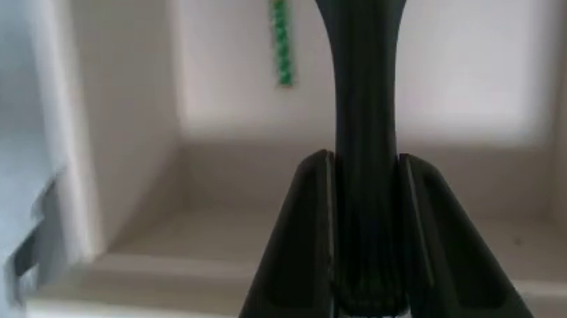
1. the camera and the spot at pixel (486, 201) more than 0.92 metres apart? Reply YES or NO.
NO
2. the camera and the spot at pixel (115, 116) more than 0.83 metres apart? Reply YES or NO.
NO
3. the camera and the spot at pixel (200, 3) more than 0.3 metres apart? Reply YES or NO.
YES
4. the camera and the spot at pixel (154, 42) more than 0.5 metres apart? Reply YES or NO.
NO
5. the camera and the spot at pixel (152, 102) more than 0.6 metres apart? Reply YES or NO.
NO
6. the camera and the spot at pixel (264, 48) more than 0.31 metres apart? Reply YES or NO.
YES
